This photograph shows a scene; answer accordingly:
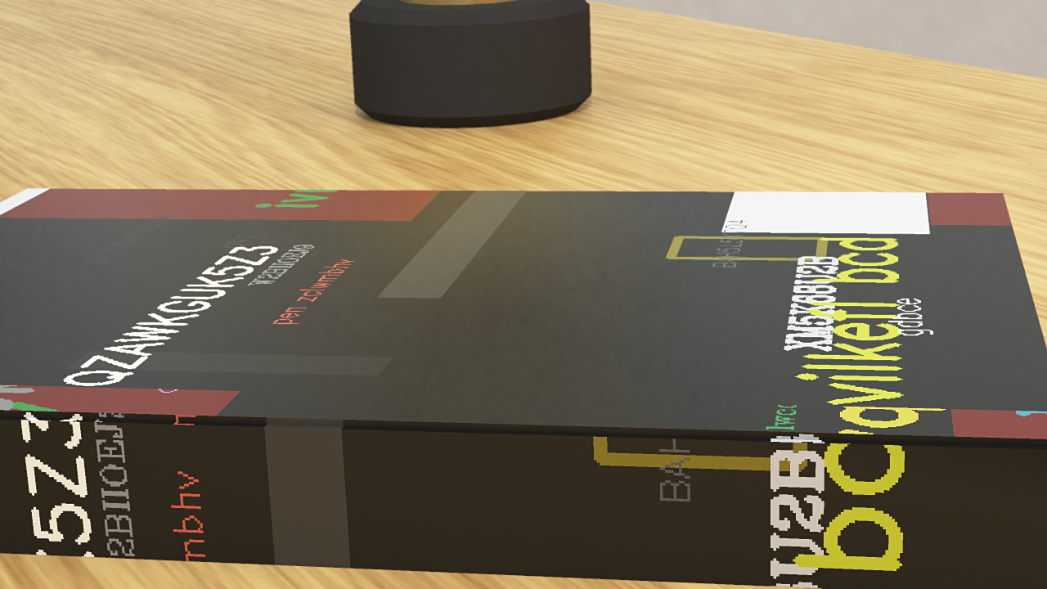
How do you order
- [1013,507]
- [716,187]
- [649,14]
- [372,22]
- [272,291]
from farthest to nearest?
[649,14]
[372,22]
[716,187]
[272,291]
[1013,507]

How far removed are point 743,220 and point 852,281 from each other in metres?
0.046

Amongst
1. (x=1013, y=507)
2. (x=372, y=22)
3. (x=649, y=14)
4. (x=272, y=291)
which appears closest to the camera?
(x=1013, y=507)

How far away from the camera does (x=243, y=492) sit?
0.250 m

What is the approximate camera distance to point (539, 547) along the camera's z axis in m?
0.244

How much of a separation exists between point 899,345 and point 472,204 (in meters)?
0.118

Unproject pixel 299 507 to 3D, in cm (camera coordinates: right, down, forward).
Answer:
(-3.0, 2.8, 24.9)

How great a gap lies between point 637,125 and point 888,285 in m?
0.256

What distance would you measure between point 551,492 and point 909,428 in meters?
0.046

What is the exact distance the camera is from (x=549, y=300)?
0.971ft

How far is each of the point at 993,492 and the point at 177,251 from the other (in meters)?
0.163

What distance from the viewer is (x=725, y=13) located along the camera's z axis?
321.3 centimetres

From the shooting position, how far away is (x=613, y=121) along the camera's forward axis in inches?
21.83

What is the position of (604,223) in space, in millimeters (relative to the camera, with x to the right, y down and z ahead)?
(15, -13, 344)

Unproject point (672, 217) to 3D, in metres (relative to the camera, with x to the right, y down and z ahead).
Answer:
(0.028, -0.014, 0.347)

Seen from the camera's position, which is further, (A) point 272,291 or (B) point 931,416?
(A) point 272,291

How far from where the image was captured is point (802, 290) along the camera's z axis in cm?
29.6

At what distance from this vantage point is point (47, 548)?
257 mm

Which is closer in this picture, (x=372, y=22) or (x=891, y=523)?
(x=891, y=523)

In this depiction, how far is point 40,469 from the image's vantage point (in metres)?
0.254

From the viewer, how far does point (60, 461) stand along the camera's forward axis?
0.831ft
